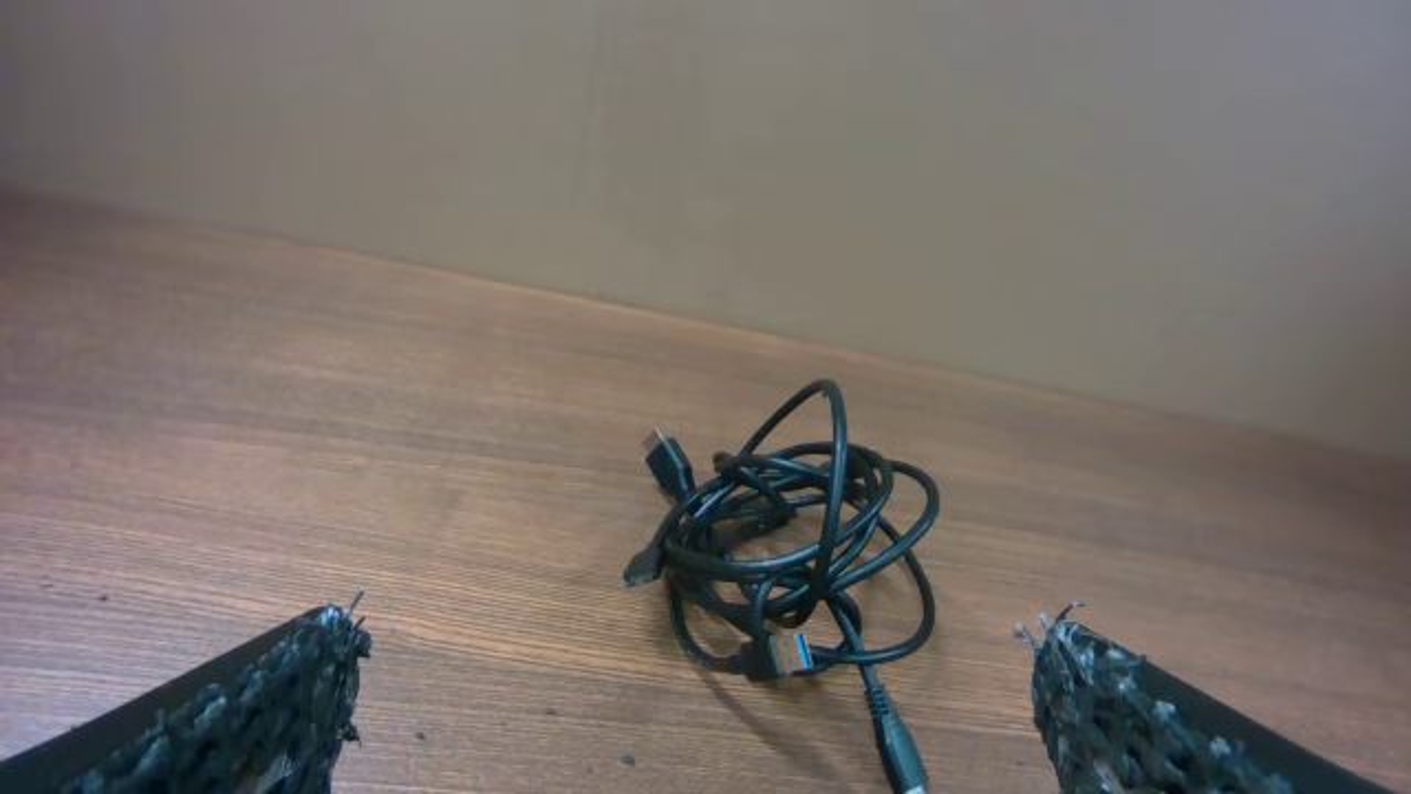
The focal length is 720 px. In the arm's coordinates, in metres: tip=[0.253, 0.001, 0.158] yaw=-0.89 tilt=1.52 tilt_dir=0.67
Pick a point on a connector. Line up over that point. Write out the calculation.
Connector: at (669, 462)
Where the gripper would land: below the picture
Error right in the picture: about 0.011 m
Error up in the picture: about 0.261 m
Picture right, in the arm's axes = (cos(yaw), sin(yaw)) = (cos(-0.89), sin(-0.89)) = (0.629, -0.777)
Picture up, in the arm's axes = (-sin(yaw), cos(yaw)) = (0.777, 0.629)
Move = error right * picture right + error up * picture up = 0.011 * (0.629, -0.777) + 0.261 * (0.777, 0.629) = (0.210, 0.156) m
Goal = tip + move = (0.253, 0.001) + (0.210, 0.156) = (0.463, 0.157) m
Distance to move = sqrt(0.210^2 + 0.156^2) = 0.262 m
Already lined up (within 0.02 m)? 0.262 >= 0.02, so no
